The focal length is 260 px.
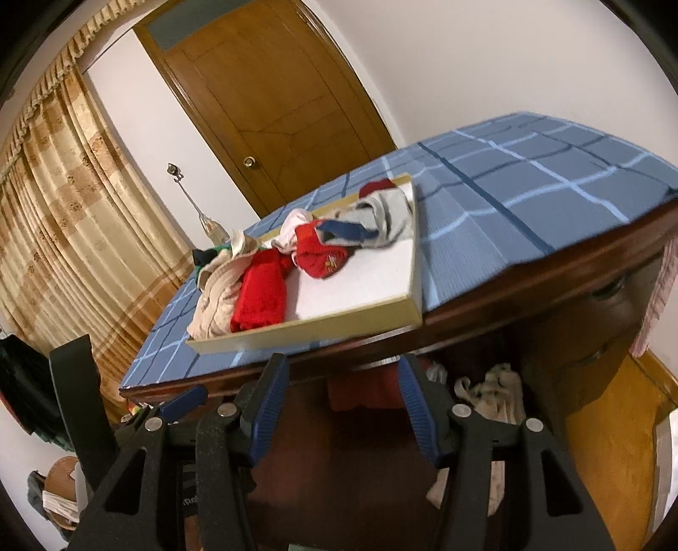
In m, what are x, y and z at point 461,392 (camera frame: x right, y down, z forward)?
(0.128, 0.108, 0.244)

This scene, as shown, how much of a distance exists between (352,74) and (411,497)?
1684mm

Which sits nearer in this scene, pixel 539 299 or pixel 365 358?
pixel 539 299

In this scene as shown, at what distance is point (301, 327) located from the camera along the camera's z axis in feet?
0.68

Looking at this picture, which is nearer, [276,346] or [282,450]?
[276,346]

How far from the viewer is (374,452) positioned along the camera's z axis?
0.862 feet

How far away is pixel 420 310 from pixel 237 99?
4.824 ft

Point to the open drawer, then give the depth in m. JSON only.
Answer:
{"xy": [364, 427], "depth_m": 0.294}

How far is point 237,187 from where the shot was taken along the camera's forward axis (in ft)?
4.19

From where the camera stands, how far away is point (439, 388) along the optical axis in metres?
0.09

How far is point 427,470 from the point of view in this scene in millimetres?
218

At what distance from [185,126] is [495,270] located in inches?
61.28

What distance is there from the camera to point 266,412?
0.08 metres

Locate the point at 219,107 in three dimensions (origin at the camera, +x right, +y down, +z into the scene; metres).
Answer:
(-0.655, -0.986, 1.018)

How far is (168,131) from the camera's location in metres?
0.99

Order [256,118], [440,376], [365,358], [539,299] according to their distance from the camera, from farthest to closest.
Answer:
1. [256,118]
2. [440,376]
3. [365,358]
4. [539,299]

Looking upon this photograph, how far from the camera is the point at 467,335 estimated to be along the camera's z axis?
0.20 meters

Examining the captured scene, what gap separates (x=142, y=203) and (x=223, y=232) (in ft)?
1.75
